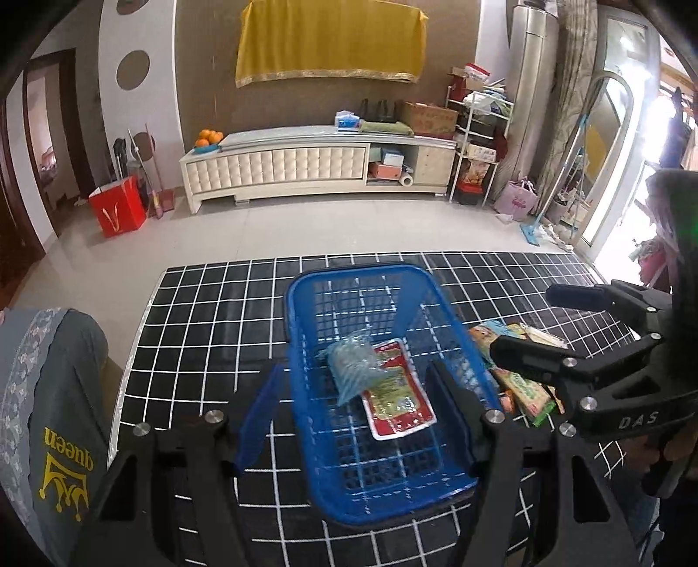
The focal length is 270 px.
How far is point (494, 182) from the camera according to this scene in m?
1.642

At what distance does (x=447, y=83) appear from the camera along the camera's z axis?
4.562ft

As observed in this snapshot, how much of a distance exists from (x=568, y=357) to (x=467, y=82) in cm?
191.8

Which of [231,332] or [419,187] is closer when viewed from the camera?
[231,332]

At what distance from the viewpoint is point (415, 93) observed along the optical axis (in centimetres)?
144.6

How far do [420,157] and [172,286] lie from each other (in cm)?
156.7

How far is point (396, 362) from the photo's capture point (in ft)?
1.196

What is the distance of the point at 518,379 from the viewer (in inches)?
13.41

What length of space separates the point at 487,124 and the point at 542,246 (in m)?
0.889

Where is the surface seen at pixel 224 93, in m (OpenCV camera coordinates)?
(-0.844, -1.299, 1.233)

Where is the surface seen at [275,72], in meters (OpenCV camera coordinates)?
(-0.471, -1.331, 1.160)

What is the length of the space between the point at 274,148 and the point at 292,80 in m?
0.540

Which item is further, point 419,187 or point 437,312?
point 419,187

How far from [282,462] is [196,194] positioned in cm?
165.2

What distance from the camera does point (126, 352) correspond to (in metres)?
0.770

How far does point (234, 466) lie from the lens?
59 millimetres

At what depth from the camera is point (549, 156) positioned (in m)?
1.409

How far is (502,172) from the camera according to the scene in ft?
5.167

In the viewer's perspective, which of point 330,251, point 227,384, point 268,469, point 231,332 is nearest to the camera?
point 268,469

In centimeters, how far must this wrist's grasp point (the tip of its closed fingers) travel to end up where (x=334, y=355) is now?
21.5

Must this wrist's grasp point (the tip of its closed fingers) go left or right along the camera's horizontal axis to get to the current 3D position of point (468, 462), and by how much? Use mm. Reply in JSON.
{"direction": "right", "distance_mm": 34}

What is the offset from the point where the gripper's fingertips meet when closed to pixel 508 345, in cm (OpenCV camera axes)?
(7.8, -0.8, -1.4)

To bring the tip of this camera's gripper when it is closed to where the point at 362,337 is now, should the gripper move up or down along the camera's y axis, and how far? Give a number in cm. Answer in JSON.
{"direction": "down", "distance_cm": 2.5}

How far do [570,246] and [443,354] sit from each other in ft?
6.478

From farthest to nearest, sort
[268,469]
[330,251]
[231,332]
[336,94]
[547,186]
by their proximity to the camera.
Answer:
[547,186] > [336,94] > [330,251] > [231,332] > [268,469]

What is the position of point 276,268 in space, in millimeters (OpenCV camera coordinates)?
(-148, -47, 502)
